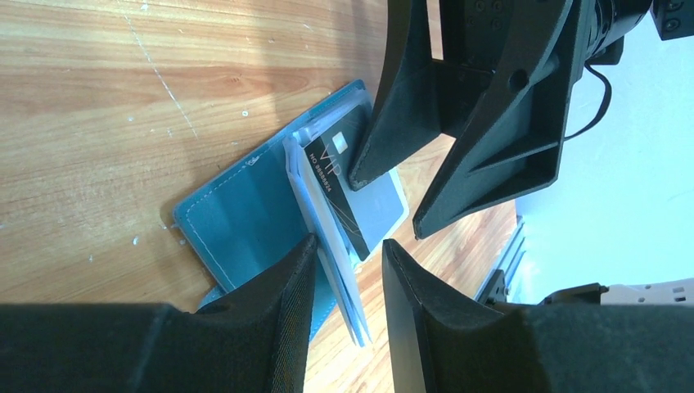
1. Given the spot at pixel x=236, y=258 and the spot at pixel x=557, y=23, return the one farther from the camera.
spot at pixel x=236, y=258
2. Which is the more faraway one, the spot at pixel x=35, y=188 or the spot at pixel x=320, y=151?
spot at pixel x=320, y=151
3. Which one is more distant from the lens: the spot at pixel x=90, y=33 or the spot at pixel x=652, y=76?
spot at pixel x=652, y=76
4. How far is the spot at pixel x=511, y=261 from me, looking through this camera in millimeters? Number only.
607
